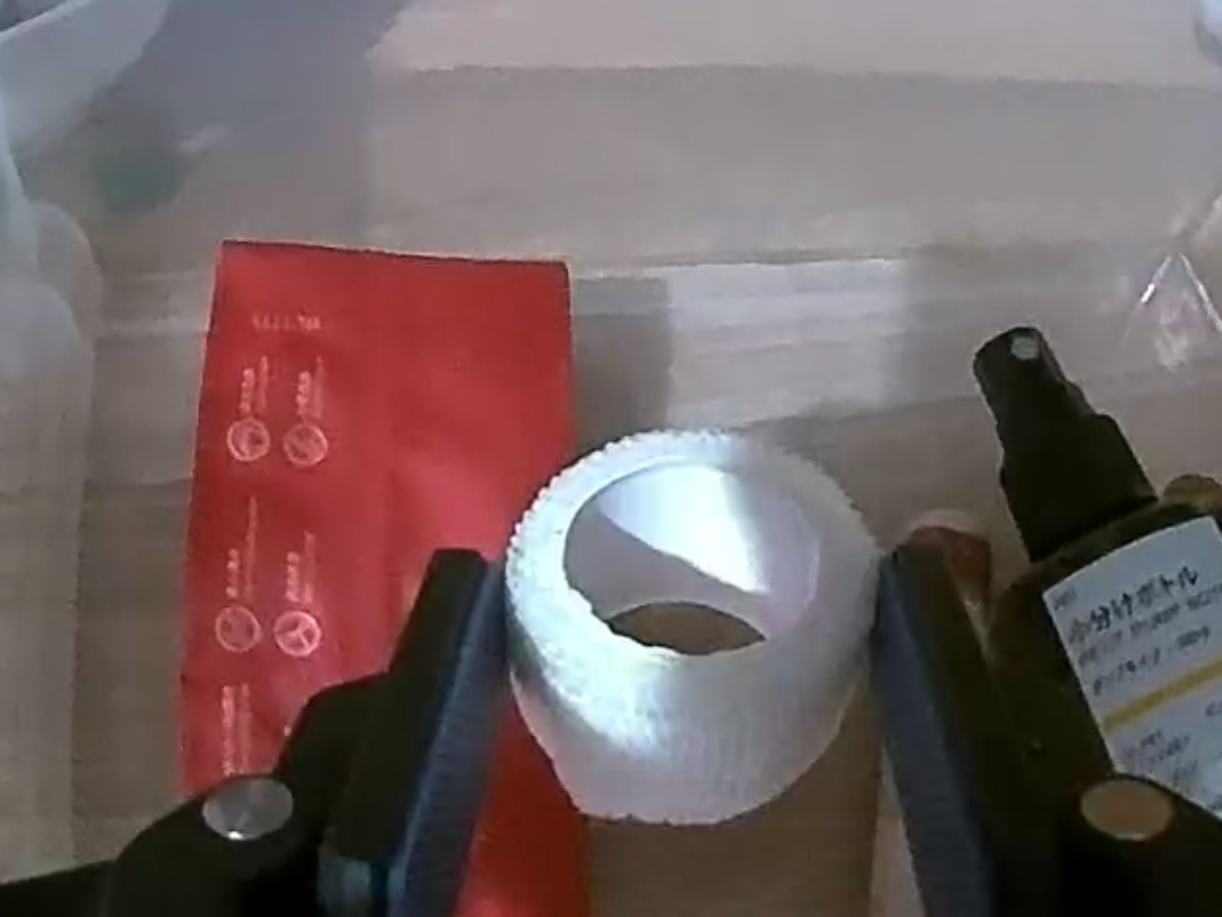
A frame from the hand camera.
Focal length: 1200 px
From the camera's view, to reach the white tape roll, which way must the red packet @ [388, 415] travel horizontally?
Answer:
right
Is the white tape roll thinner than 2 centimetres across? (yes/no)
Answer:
no
